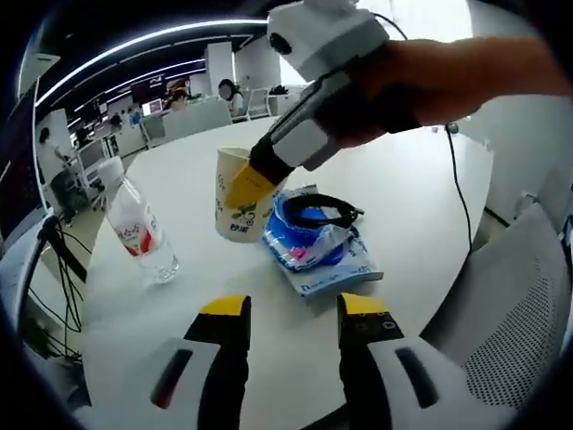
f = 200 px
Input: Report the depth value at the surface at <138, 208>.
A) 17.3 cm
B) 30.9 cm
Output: A) 17.3 cm
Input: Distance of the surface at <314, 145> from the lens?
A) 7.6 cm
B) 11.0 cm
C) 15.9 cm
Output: B) 11.0 cm
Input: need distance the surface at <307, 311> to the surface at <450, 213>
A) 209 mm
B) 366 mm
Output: B) 366 mm
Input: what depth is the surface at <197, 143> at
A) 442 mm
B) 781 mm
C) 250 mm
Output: B) 781 mm
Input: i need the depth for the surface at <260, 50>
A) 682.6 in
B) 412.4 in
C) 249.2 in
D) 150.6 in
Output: D) 150.6 in
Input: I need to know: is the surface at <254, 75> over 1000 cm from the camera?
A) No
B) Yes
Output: A) No
